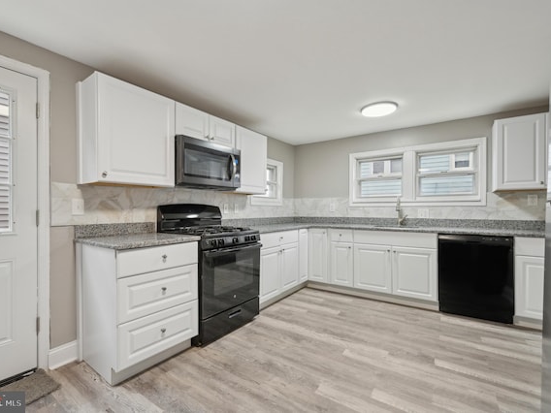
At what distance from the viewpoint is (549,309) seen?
118 centimetres

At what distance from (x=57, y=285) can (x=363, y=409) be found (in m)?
2.23

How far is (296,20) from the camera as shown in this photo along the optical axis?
67.8 inches

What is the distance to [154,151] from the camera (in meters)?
2.30

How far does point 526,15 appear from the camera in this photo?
169 centimetres

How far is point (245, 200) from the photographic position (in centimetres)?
379

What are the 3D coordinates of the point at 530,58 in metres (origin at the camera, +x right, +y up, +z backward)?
(1.96, 1.14, -2.17)

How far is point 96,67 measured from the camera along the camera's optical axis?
2.20 m

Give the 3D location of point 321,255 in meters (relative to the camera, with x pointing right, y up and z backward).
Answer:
(0.65, -0.70, -3.96)

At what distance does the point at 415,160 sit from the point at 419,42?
2.20m

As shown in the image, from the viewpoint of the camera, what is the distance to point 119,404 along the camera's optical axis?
161 cm

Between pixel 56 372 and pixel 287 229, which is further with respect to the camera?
pixel 287 229

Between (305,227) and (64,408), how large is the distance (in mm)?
3020

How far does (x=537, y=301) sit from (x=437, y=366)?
1.50 meters

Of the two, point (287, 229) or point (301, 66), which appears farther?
point (287, 229)

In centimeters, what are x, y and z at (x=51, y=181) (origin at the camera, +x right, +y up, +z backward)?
(-163, 18, -196)

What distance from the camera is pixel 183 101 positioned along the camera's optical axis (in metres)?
2.92

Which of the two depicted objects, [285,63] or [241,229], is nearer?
[285,63]

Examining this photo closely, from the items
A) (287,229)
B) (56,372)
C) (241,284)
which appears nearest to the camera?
(56,372)

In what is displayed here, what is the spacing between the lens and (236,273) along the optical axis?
2620mm

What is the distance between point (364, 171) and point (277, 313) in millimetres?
2570

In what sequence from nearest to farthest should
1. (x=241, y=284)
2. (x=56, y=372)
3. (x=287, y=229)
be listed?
(x=56, y=372)
(x=241, y=284)
(x=287, y=229)

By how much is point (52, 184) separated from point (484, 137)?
4.48 meters
